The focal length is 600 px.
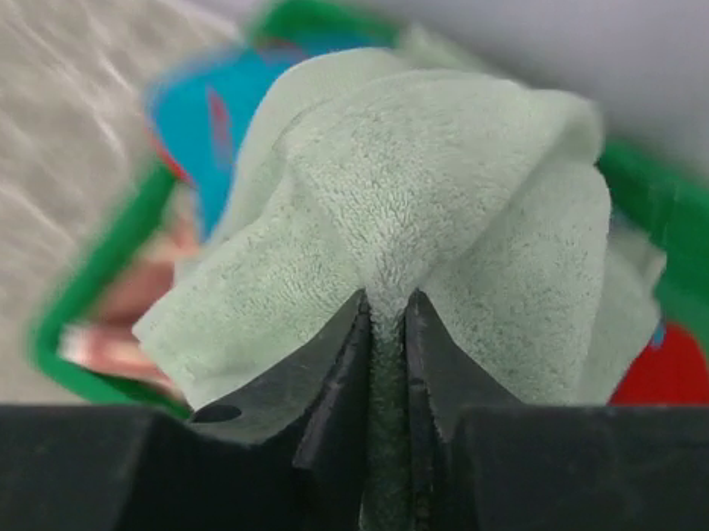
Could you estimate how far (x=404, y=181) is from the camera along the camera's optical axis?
5.75 inches

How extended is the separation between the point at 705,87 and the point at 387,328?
0.230 meters

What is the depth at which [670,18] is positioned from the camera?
24.0cm

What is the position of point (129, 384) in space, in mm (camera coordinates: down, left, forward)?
(57, 108, 302)

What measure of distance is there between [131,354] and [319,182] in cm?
18.7

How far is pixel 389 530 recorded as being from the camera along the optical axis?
11.4 cm

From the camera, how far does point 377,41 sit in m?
0.328

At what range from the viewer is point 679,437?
0.032 meters

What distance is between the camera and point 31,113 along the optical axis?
15.58 inches

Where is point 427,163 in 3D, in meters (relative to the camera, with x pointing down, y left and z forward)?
(-0.026, -0.019, 0.149)

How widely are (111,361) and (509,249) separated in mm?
212

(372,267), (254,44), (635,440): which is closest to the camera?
(635,440)

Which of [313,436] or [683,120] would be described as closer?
[313,436]

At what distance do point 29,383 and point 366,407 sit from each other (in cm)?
30.4

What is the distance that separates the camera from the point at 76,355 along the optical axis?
0.293m

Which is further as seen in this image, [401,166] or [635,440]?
[401,166]

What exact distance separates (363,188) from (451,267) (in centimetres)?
3.0

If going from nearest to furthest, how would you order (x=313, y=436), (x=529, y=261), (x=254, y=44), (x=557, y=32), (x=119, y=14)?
(x=313, y=436) < (x=529, y=261) < (x=557, y=32) < (x=254, y=44) < (x=119, y=14)

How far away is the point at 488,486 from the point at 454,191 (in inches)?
4.72

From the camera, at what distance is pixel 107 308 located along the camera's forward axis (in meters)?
0.314

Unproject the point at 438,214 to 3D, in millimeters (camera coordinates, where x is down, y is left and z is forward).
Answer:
(-12, -20, 142)

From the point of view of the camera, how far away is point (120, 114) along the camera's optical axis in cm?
39.2

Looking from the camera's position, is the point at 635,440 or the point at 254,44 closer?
the point at 635,440
